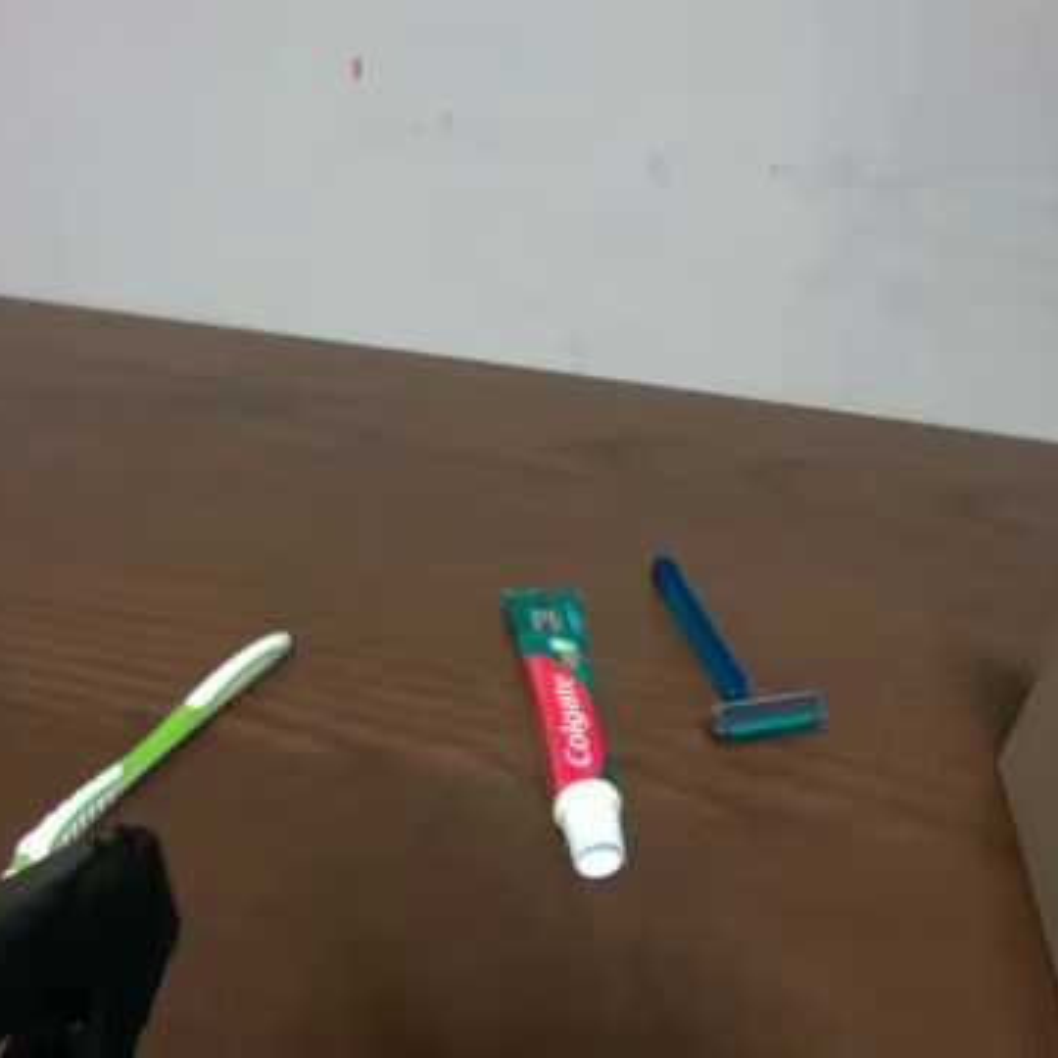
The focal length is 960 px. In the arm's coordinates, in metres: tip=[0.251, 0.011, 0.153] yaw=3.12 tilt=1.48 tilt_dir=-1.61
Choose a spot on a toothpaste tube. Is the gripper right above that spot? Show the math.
Toothpaste tube: pixel (539, 606)
Going straight down, the gripper lands: below the image
Offset right in the image ≈ -0.006 m
Offset up in the image ≈ 0.256 m
Image right, in the arm's axes = (cos(yaw), sin(yaw)) = (cos(3.12), sin(3.12)) = (-1.000, 0.022)
Image up, in the arm's axes = (-sin(yaw), cos(yaw)) = (-0.022, -1.000)
Move = offset right × image right + offset up × image up = -0.006 × (-1.000, 0.022) + 0.256 × (-0.022, -1.000) = (0.000, -0.256) m
New position = tip + move = (0.251, 0.011) + (0.000, -0.256) = (0.251, -0.245) m
Distance to move = √(0.000² + (-0.256)²) = 0.256 m
Lined up (within 0.02 m)? 0.256 ≥ 0.02, so no
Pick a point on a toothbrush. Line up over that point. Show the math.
Toothbrush: pixel (171, 736)
Going straight down, the gripper lands: below the image
Offset right in the image ≈ -0.124 m
Offset up in the image ≈ 0.171 m
Image right, in the arm's axes = (cos(yaw), sin(yaw)) = (cos(3.12), sin(3.12)) = (-1.000, 0.022)
Image up, in the arm's axes = (-sin(yaw), cos(yaw)) = (-0.022, -1.000)
Move = offset right × image right + offset up × image up = -0.124 × (-1.000, 0.022) + 0.171 × (-0.022, -1.000) = (0.120, -0.174) m
New position = tip + move = (0.251, 0.011) + (0.120, -0.174) = (0.371, -0.163) m
Distance to move = √(0.120² + (-0.174)²) = 0.211 m
Lined up to begin with (within 0.02 m)? 0.211 ≥ 0.02, so no
